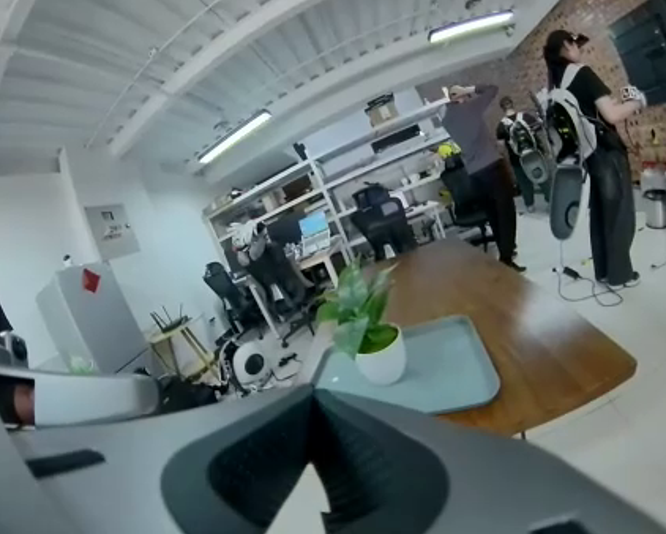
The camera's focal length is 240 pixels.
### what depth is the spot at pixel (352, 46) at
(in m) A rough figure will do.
2.26m.

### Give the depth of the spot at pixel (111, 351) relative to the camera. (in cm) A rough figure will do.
125cm.

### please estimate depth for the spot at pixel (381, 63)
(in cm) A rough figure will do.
255cm.

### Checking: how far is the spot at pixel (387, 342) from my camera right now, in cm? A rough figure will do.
41cm.

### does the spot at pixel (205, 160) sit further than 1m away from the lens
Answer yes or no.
Yes.

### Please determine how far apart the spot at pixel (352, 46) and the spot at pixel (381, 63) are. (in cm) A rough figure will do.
49cm.

